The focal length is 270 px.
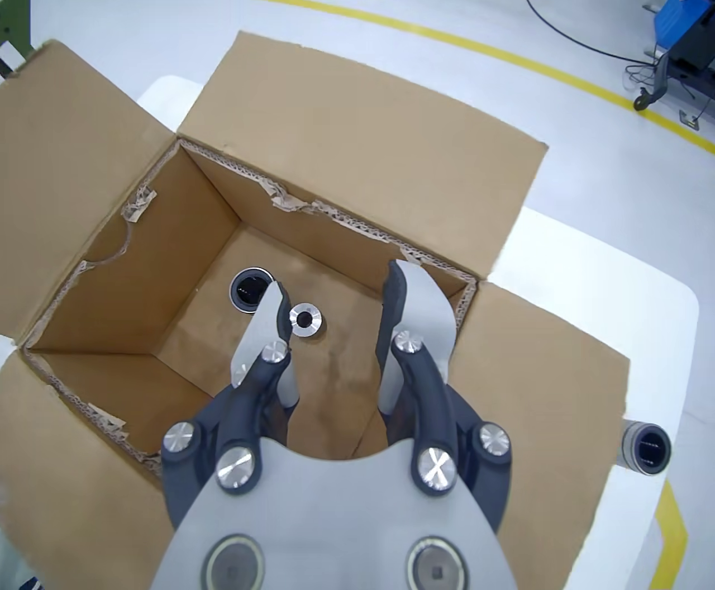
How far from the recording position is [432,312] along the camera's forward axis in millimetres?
89

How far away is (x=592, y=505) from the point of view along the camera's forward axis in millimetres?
146

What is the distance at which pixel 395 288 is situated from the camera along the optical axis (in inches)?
3.92

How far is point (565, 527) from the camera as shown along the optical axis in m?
0.14

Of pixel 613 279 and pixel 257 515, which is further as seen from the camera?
pixel 613 279

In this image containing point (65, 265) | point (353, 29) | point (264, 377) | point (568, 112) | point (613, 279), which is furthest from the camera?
point (353, 29)

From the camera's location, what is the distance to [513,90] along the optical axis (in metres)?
1.32

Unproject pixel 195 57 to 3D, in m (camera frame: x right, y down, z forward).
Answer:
(-0.885, -1.351, 1.497)

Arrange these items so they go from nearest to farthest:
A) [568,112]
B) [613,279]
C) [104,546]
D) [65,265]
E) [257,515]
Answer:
1. [257,515]
2. [104,546]
3. [65,265]
4. [613,279]
5. [568,112]

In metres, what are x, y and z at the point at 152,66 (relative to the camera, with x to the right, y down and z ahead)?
(-1.152, -1.315, 1.496)

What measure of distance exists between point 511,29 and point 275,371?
236.3cm

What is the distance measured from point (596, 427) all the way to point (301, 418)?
0.904 ft

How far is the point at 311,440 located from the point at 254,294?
183 mm

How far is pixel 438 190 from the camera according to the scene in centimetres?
20.0

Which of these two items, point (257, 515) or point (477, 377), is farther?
point (477, 377)

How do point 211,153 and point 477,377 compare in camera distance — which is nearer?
point 477,377

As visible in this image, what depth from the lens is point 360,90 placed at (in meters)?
0.21

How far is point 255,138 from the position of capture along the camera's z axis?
0.23 meters

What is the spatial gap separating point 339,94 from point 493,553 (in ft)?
0.90

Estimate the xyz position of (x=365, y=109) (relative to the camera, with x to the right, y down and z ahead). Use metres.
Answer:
(0.016, -0.144, 0.213)

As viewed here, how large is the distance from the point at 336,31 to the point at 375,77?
6.161 feet

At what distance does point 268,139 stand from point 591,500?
35.0 centimetres

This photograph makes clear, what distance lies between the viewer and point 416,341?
0.263 ft
